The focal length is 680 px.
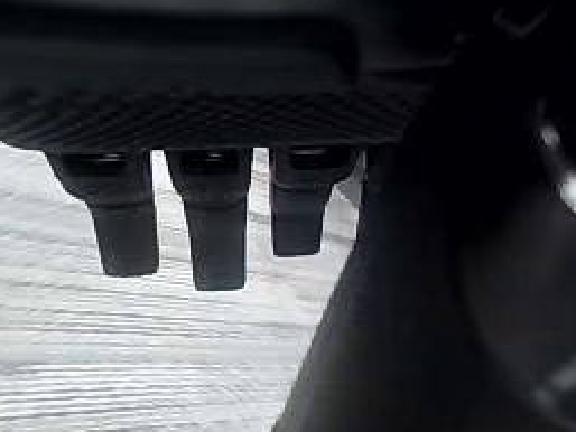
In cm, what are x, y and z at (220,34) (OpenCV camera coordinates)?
(-0.6, -1.6, 6.0)

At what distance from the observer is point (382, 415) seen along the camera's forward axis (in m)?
0.07

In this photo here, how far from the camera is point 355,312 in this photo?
7.9 cm

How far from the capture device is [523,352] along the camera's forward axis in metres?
0.06

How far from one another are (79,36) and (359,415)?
0.161 ft

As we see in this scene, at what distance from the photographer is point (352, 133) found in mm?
86

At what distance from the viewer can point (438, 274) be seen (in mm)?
68

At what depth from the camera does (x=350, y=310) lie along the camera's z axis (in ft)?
0.27

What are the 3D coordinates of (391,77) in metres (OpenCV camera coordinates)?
(0.010, -0.014, 0.069)

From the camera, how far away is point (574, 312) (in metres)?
0.06

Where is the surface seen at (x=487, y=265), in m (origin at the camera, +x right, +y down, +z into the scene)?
(0.019, 0.005, 0.064)

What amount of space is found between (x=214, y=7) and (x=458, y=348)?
3.9 cm

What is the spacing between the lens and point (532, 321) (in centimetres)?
6.3

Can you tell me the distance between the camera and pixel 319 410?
83 mm
